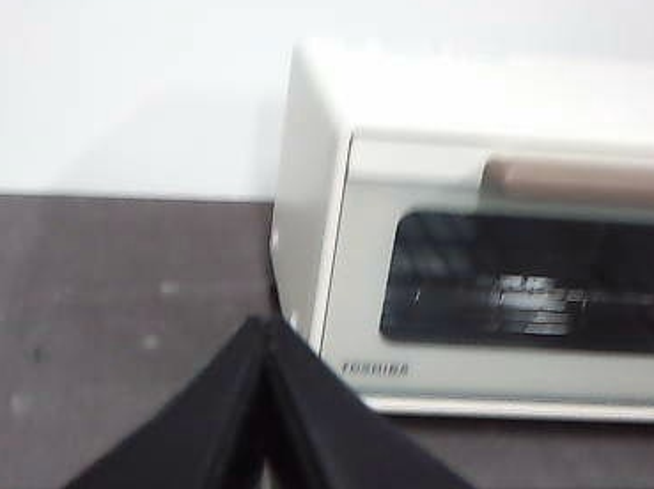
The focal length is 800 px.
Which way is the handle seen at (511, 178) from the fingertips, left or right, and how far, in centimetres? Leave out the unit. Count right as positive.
+12.5
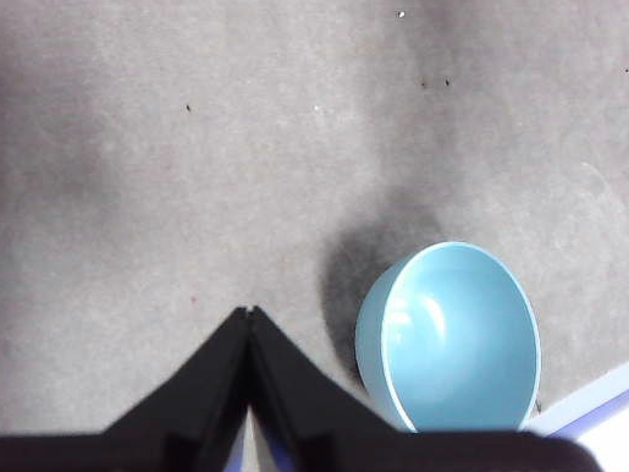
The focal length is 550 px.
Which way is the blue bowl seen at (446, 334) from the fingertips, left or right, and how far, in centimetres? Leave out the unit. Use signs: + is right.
+13.2
